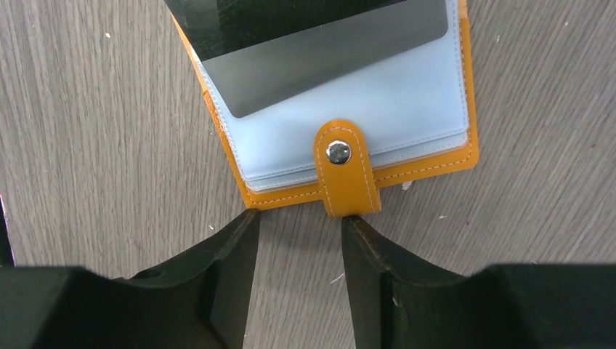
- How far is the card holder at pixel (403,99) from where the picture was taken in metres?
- Roughly 0.117 m
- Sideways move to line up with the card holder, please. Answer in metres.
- 0.040 m right
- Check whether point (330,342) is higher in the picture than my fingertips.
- No
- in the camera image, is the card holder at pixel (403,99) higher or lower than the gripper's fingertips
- Higher
